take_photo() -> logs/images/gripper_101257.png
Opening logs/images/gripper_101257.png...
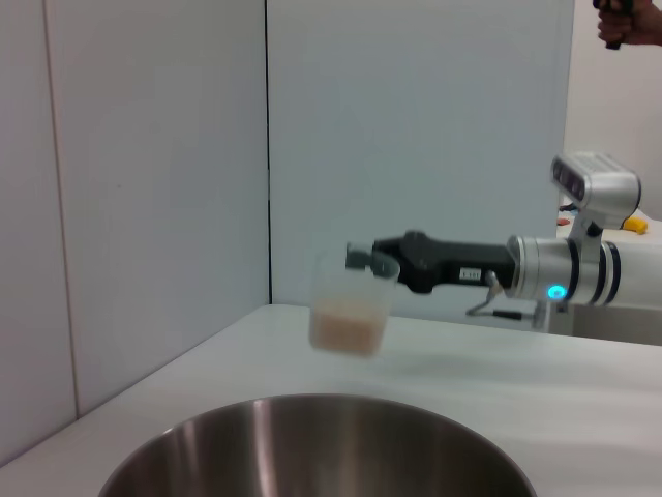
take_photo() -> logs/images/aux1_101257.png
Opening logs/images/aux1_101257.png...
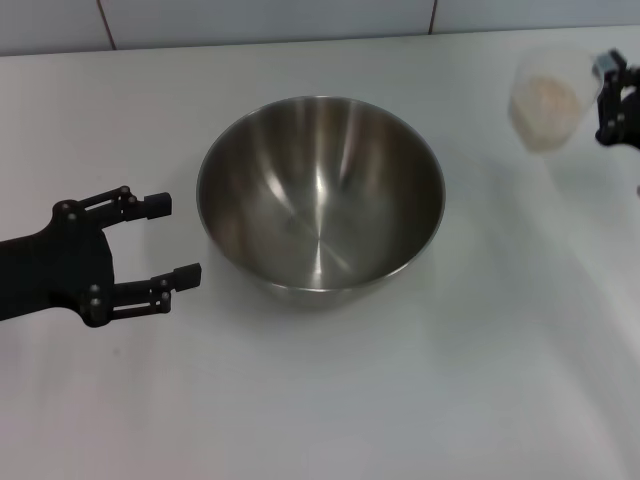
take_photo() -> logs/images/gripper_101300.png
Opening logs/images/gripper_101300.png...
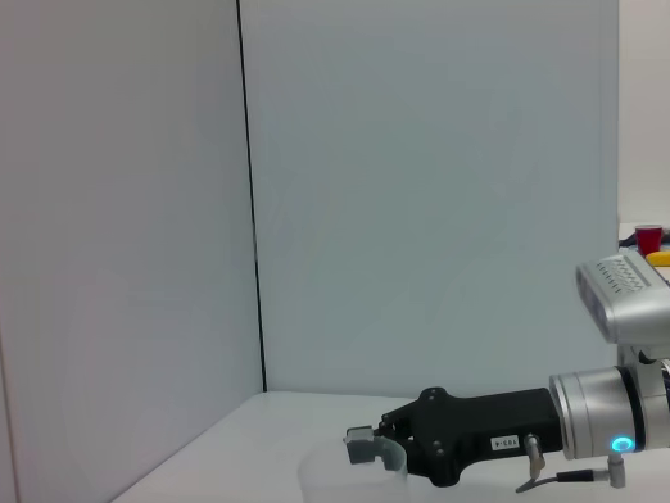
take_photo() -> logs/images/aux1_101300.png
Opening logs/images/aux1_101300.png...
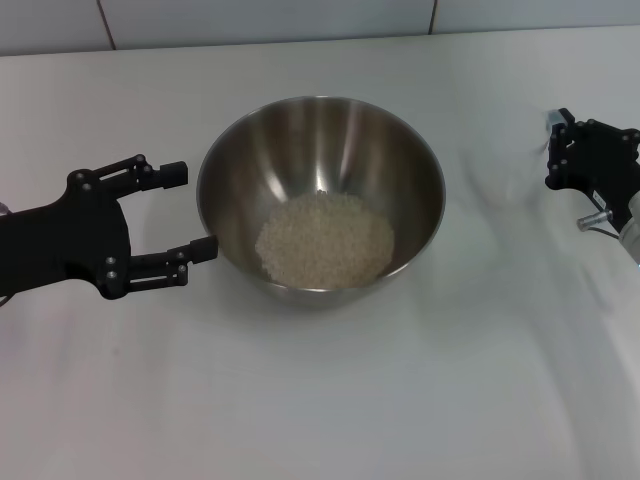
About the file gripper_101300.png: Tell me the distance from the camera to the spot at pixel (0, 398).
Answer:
~54.6 cm
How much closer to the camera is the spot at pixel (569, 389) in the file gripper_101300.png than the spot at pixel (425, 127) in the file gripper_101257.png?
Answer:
32.3 cm
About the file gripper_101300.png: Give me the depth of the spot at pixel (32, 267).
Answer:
~57.5 cm
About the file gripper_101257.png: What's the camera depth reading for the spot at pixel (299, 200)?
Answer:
~91.4 cm
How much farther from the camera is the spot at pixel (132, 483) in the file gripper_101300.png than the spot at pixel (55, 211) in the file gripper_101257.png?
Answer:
14.4 cm
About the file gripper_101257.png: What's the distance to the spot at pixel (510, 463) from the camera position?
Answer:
~32.2 cm
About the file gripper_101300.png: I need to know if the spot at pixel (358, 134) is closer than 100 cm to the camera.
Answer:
yes
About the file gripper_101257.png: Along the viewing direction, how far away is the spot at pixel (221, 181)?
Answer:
~80.0 cm
